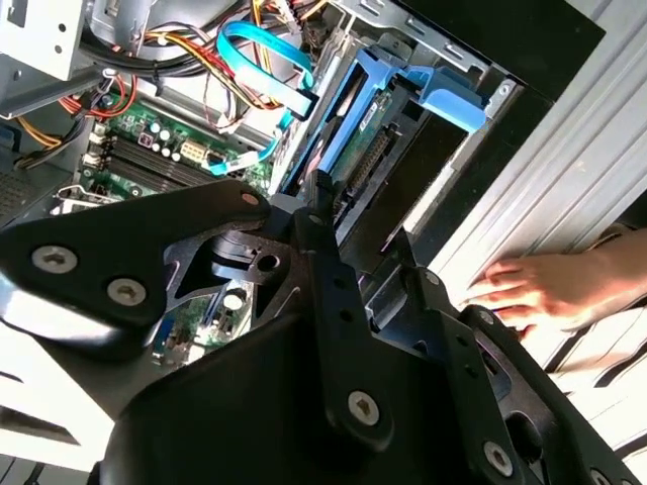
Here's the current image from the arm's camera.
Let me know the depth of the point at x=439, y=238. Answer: 234 mm
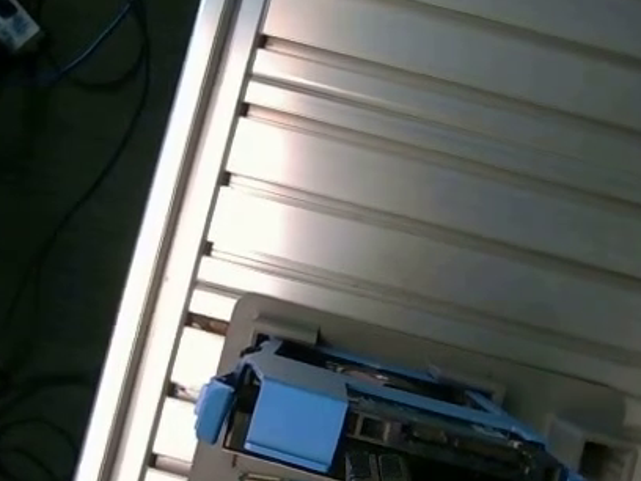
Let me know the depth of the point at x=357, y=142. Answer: 346 mm
